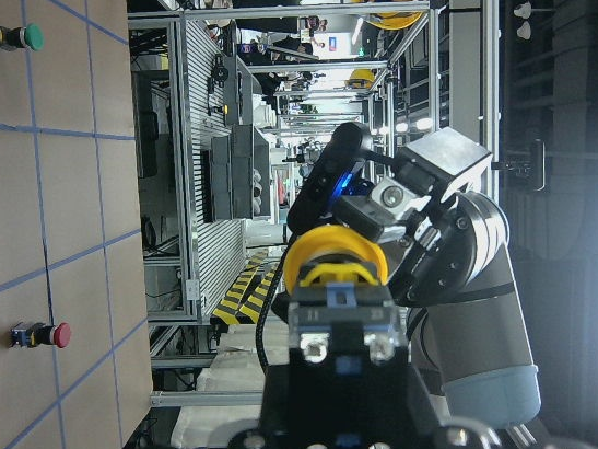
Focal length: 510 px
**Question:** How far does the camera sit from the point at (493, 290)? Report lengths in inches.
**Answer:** 16 inches

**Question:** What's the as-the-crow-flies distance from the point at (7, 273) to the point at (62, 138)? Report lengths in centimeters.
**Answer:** 29 centimeters

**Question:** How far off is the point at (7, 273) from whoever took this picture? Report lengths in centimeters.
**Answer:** 77 centimeters

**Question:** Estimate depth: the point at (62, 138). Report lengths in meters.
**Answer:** 0.94 meters

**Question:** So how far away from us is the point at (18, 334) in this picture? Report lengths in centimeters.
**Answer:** 77 centimeters

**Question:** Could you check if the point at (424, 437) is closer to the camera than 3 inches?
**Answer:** No

